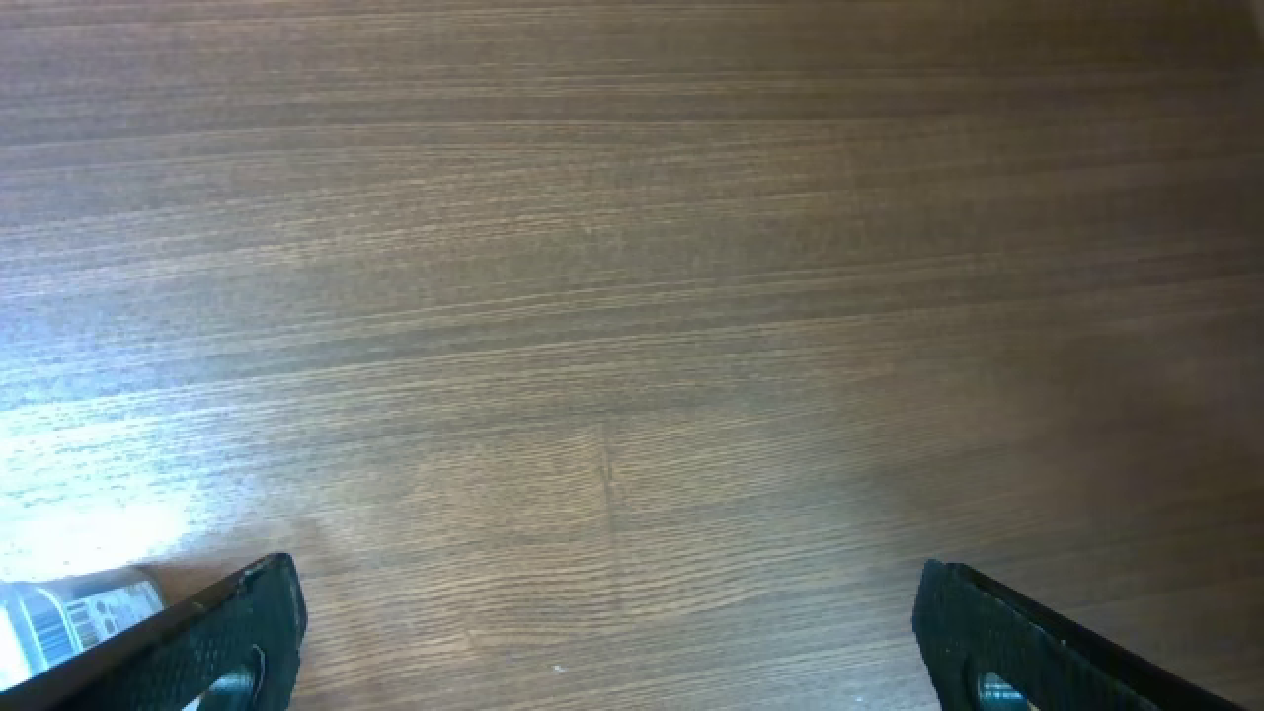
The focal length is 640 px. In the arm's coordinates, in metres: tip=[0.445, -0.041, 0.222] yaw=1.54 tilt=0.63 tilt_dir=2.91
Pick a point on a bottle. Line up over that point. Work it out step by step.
Bottle: pixel (68, 613)
Going straight down, the gripper lands at: (557, 507)
Offset right in the image ≈ -0.178 m
Offset up in the image ≈ -0.035 m
Image right, in the arm's axes = (cos(yaw), sin(yaw)) = (cos(1.54), sin(1.54)) = (0.031, 1.000)
Image up, in the arm's axes = (-sin(yaw), cos(yaw)) = (-1.000, 0.031)
Move = offset right × image right + offset up × image up = -0.178 × (0.031, 1.000) + (-0.035) × (-1.000, 0.031) = (0.029, -0.179) m
Target = tip + move = (0.445, -0.041) + (0.029, -0.179) = (0.474, -0.220) m
Length of the move = √(0.029² + (-0.179)²) = 0.181 m
Lined up before the move (within 0.02 m)? 0.181 ≥ 0.02, so no
